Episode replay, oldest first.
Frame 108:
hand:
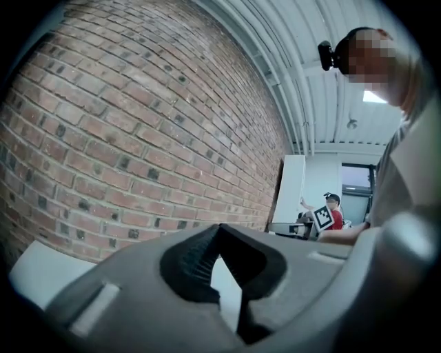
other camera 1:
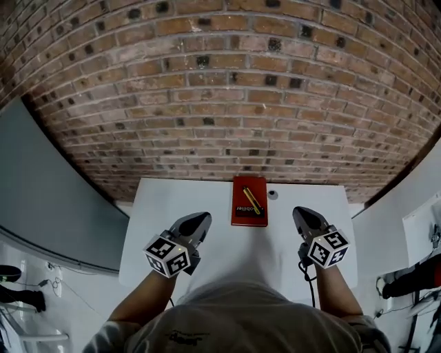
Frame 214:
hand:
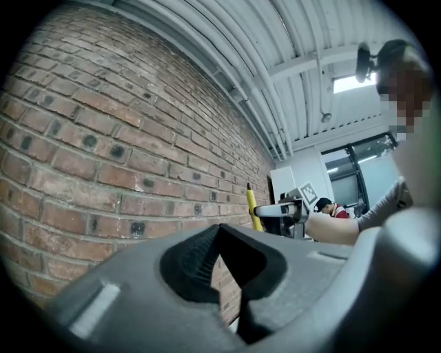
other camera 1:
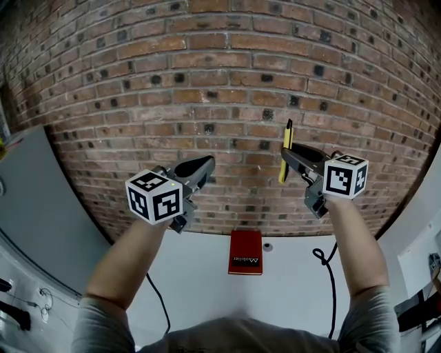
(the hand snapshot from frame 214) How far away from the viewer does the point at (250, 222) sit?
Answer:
Roughly 26.5 inches from the viewpoint.
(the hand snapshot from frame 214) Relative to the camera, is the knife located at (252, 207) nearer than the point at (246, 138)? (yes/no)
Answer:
yes
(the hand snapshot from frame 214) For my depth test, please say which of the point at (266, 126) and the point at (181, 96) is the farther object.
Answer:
I think the point at (266, 126).
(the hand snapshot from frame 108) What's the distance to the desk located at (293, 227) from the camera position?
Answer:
The desk located at (293, 227) sits about 8.9 inches away.
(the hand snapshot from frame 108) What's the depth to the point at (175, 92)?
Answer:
13.5 inches from the camera.
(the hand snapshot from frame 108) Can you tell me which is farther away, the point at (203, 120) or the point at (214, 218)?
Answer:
The farther one is the point at (214, 218).
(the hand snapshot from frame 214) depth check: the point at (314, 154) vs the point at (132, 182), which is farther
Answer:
It's the point at (314, 154).
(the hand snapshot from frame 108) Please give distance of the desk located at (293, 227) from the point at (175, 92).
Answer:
roughly 24.4 inches
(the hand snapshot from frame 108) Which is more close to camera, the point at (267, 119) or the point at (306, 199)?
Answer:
The point at (267, 119) is closer.
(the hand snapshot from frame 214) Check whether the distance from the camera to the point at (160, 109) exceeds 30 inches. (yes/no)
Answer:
no
